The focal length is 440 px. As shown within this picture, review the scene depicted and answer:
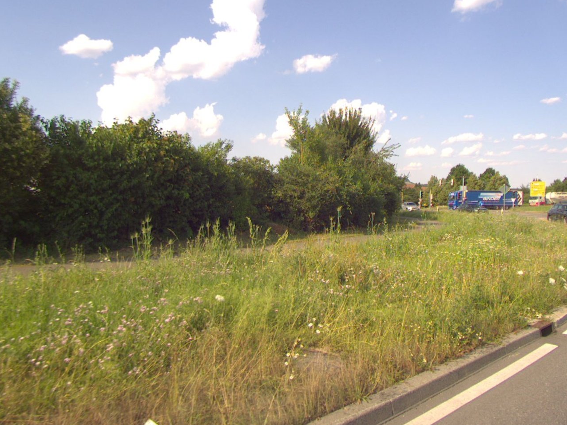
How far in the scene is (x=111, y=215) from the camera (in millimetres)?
10730

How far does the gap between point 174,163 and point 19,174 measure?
13.0ft

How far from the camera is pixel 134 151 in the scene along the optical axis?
10.5 meters

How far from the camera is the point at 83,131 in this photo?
32.7 feet

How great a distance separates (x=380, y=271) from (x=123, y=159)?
21.8 feet

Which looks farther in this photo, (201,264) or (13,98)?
(13,98)

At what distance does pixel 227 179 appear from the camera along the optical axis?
14.5m

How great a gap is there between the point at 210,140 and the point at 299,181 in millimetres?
3830

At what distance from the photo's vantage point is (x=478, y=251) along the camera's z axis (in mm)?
8661

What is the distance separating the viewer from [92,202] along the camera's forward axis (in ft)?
33.4

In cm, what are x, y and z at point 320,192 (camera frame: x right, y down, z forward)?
(138, -73, 1648)

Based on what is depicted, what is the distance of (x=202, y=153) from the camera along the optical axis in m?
13.7

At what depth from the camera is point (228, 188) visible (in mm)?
13781

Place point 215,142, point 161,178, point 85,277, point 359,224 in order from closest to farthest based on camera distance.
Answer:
point 85,277 < point 161,178 < point 215,142 < point 359,224

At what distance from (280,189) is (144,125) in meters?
6.30

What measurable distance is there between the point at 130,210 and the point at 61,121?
260cm

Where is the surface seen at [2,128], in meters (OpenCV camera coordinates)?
(-5.59, -1.60, 8.67)

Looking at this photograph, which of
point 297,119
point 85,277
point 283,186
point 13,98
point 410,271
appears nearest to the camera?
point 85,277

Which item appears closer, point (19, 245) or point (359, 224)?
point (19, 245)

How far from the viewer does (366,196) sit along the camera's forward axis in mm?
20410

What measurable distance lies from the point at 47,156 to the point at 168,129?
3.78m

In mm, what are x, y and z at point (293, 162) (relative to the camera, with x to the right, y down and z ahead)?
(401, -1877, 17060)

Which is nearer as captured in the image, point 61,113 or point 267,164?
point 61,113
